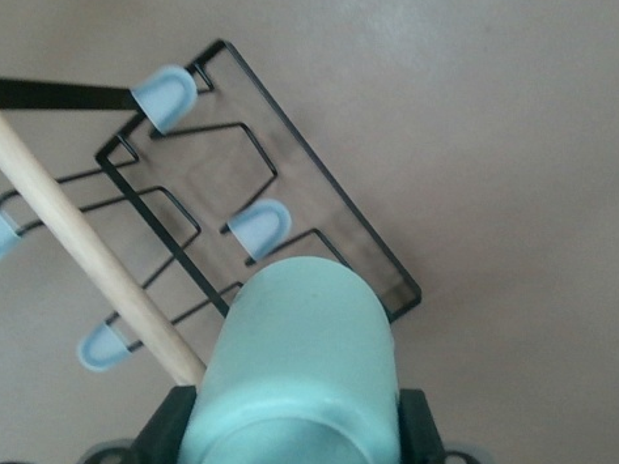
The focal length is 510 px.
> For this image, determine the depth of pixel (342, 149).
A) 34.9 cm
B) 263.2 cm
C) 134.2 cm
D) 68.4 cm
A)
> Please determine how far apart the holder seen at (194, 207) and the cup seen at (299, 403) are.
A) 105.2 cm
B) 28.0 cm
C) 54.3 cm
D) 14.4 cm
B)
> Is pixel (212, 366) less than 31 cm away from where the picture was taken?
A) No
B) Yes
B)
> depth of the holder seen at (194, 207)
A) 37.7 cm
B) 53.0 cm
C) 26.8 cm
A)
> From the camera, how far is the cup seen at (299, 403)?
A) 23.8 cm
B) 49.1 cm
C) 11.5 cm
C)
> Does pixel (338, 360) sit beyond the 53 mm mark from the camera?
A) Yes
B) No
A)
